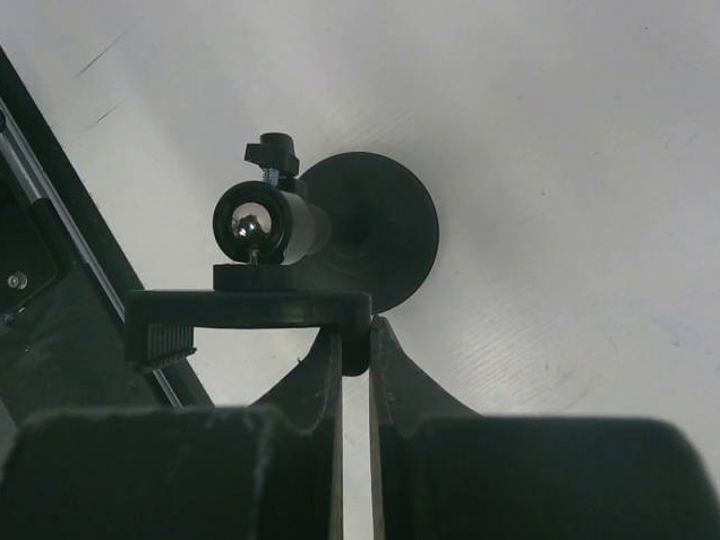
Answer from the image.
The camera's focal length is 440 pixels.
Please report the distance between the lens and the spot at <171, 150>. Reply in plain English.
Roughly 336 mm from the viewpoint.
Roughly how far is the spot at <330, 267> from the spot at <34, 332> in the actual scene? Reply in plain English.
Roughly 258 mm.
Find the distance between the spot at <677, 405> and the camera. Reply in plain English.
277 mm from the camera.
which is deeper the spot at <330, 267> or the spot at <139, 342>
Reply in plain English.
The farther one is the spot at <330, 267>.
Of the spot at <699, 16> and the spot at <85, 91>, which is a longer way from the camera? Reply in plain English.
the spot at <85, 91>
